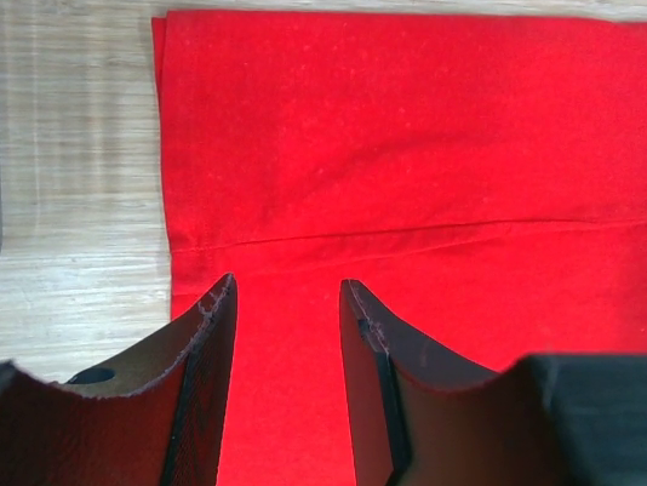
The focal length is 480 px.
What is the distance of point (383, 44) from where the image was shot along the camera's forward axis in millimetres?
236

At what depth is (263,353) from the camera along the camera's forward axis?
276mm

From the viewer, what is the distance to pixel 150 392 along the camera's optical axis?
6.0 centimetres

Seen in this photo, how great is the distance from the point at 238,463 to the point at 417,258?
16.7cm

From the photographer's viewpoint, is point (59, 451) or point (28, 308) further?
point (28, 308)

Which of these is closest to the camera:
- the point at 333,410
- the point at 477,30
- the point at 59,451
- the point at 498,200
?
the point at 59,451

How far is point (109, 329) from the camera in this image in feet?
0.822

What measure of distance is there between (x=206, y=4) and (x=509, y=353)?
0.273 m

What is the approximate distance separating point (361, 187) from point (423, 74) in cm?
6.6

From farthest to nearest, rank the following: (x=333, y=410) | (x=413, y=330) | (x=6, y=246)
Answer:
(x=333, y=410), (x=6, y=246), (x=413, y=330)

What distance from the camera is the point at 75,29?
8.03 inches

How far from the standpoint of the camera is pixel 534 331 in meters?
0.316

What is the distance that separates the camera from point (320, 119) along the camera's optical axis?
24.0cm

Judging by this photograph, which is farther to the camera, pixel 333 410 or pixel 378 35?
pixel 333 410

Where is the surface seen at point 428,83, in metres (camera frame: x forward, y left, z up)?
(0.248, -0.055, 0.084)

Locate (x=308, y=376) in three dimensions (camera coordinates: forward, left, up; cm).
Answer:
(28.8, 0.9, -8.0)

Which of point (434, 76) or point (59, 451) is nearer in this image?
point (59, 451)

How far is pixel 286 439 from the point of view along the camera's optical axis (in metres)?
0.298

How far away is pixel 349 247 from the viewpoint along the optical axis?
26.6cm

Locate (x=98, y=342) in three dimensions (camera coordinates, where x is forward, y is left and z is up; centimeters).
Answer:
(25.1, 12.1, -5.3)

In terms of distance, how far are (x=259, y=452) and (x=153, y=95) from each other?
218mm

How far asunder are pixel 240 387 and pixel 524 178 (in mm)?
205

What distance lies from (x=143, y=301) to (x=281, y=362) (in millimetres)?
87
